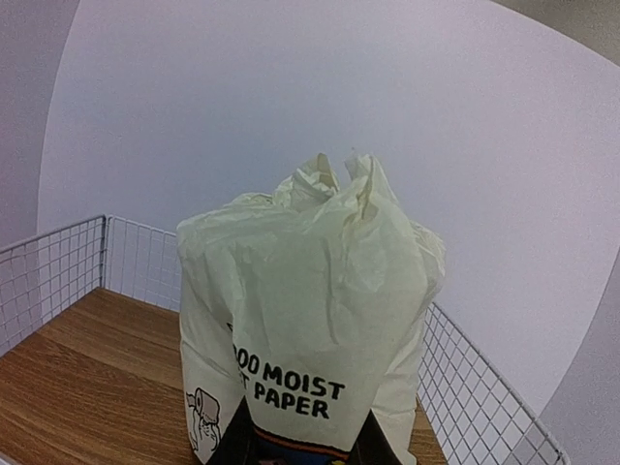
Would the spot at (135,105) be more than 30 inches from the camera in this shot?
no

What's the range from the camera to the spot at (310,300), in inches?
3

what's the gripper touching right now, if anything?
looks like a plastic package

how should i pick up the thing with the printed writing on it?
grip it gently so the plastic doesn't tear

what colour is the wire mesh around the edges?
the wire mesh is white or light grey.

